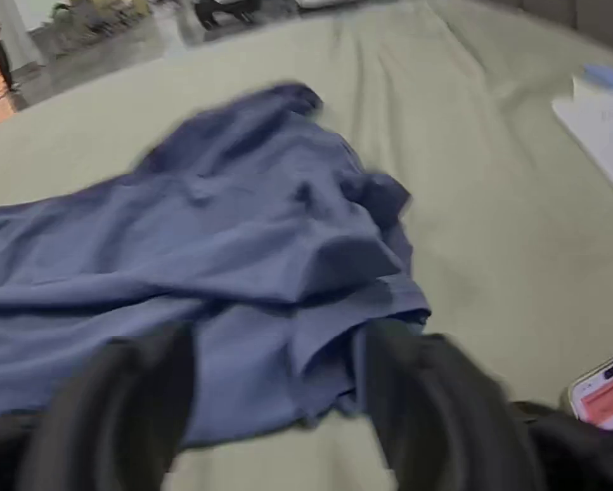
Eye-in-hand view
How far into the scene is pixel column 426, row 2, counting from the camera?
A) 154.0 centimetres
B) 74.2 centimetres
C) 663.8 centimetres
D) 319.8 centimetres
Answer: B
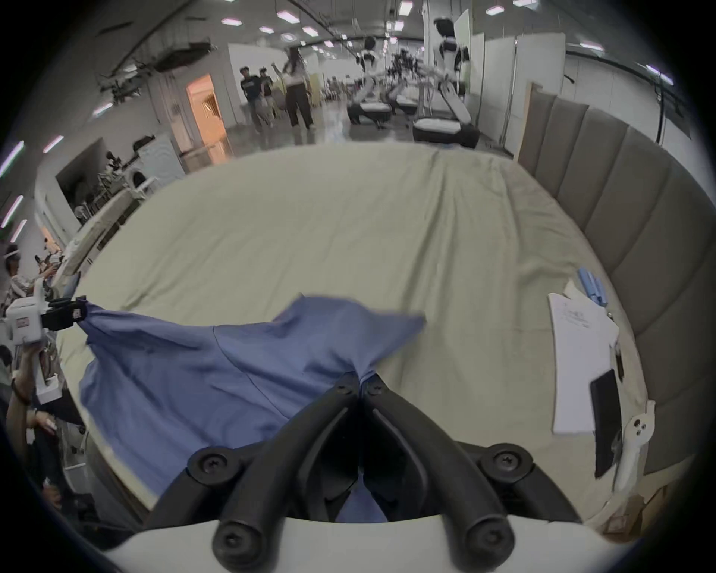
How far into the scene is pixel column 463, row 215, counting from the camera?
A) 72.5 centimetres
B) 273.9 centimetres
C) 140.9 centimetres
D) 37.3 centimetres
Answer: D
